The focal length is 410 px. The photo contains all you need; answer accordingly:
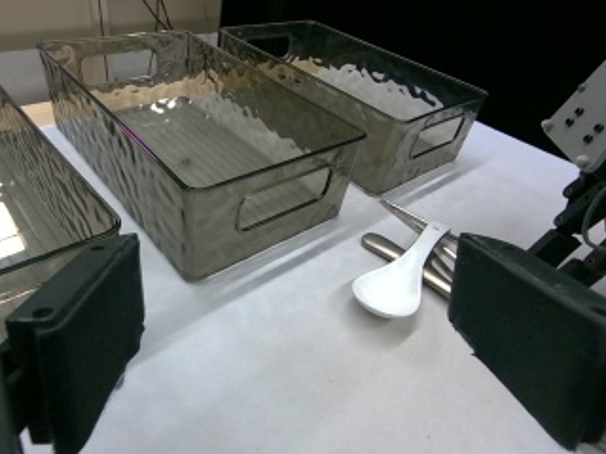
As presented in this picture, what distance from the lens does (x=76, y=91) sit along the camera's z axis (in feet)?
0.994

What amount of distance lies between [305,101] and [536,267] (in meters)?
0.285

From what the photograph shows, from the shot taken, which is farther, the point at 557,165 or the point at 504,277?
the point at 557,165

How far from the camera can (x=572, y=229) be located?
0.298 metres

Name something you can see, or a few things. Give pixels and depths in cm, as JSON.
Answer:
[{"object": "spoon", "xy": [396, 284], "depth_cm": 28.8}]

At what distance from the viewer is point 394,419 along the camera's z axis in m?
0.223

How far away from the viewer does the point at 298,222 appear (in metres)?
0.311

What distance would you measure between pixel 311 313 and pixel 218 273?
68 mm

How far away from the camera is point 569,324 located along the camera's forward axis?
0.070 m

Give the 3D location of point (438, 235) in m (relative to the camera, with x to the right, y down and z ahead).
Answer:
(0.104, 0.007, 0.330)

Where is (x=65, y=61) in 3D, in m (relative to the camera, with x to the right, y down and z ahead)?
(-0.223, -0.156, 0.365)

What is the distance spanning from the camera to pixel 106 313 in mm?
74

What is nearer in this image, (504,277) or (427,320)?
(504,277)

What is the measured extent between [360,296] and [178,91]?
33.2 centimetres

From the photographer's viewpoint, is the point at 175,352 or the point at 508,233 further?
the point at 508,233

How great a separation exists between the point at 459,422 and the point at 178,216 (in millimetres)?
193

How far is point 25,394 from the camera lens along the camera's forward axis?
59 millimetres

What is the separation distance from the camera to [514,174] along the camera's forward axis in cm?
47.1
